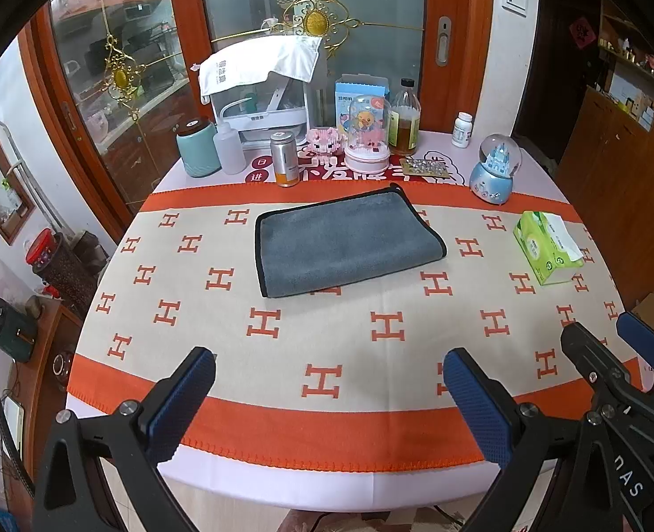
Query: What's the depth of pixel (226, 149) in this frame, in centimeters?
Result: 56.6 cm
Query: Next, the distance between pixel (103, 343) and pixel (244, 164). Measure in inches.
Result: 20.3 in
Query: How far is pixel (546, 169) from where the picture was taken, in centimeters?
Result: 192.0 cm
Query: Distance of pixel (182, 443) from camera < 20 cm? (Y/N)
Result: N
